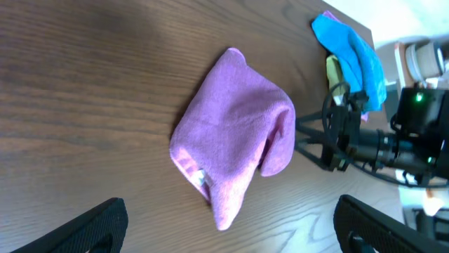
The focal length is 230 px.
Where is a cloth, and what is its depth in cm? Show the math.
Position in the image: (233, 137)
Endpoints: (188, 180), (276, 86)
Apparent span = sqrt((276 - 188)**2 + (180 - 86)**2) = 129 px
Physical span ~ 17.5 cm
Depth = focal length * physical span / apparent span = 230 * 17.5 / 129 = 31.2 cm
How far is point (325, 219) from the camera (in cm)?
48.5
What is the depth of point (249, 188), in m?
0.362
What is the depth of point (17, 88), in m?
0.203
